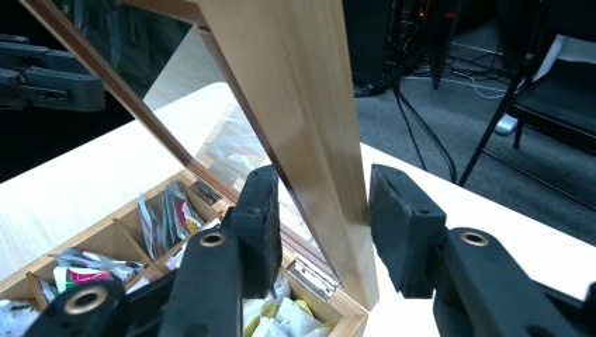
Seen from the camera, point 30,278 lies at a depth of 24 centimeters.
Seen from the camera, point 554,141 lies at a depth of 140 centimeters.
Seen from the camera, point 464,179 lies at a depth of 116 centimeters.
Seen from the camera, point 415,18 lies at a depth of 177 centimeters.
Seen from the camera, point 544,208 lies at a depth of 113 centimeters.
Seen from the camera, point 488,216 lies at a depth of 35 centimeters.
